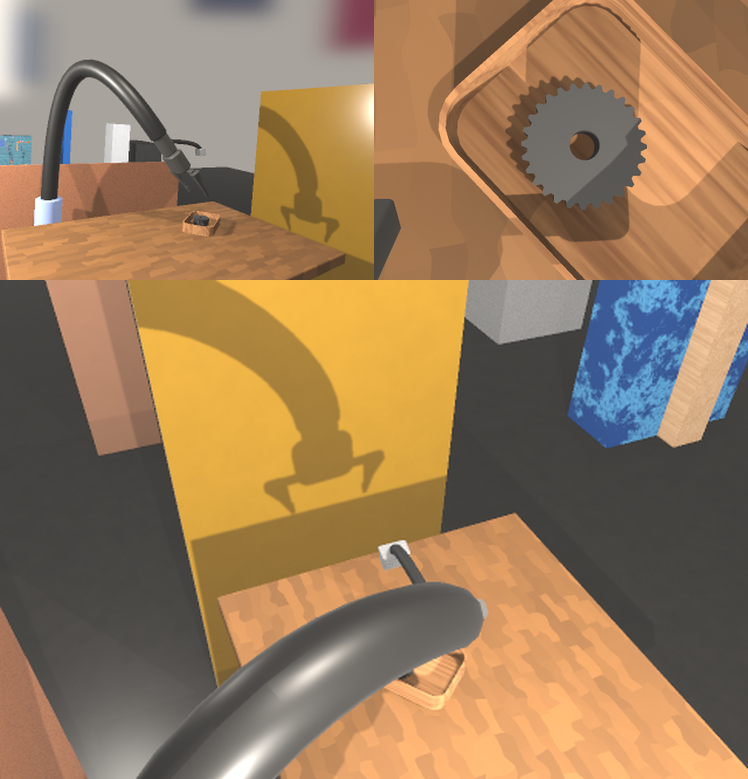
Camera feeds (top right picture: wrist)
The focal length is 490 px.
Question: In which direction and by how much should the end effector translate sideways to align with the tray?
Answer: 4.1 cm right

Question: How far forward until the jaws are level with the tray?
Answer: 9.2 cm

